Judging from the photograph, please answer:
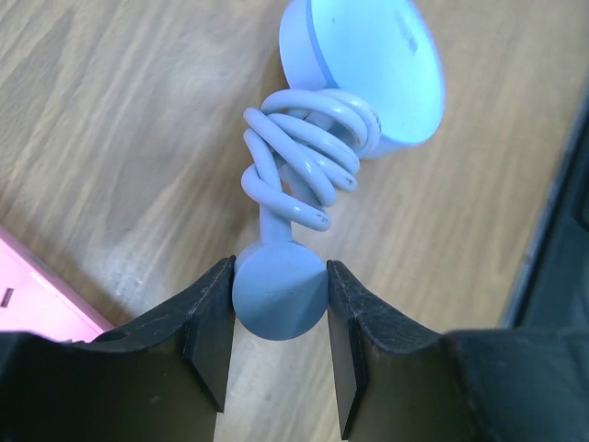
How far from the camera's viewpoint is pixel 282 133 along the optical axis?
136 mm

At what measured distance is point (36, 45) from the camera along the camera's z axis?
17.5 centimetres

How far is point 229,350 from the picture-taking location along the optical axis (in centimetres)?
12.4

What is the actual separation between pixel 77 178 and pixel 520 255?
0.950 ft

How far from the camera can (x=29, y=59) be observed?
0.174 m

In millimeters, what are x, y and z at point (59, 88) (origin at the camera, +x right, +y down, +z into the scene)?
(-118, -68, 177)

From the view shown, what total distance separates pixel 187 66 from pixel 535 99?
0.830 ft

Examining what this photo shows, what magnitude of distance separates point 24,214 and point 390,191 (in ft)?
0.659

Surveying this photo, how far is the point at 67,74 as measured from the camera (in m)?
0.179

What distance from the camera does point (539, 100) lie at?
0.894ft

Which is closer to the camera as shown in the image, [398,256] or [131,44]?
[131,44]

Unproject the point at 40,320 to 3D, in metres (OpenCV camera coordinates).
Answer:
(-0.105, 0.039, 0.145)

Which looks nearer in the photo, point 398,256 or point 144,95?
point 144,95

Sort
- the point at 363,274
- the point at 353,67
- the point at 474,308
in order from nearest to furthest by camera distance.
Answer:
the point at 353,67 → the point at 363,274 → the point at 474,308

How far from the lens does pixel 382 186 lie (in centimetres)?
22.9

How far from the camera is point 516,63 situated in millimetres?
267

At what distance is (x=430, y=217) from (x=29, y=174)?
0.229 meters
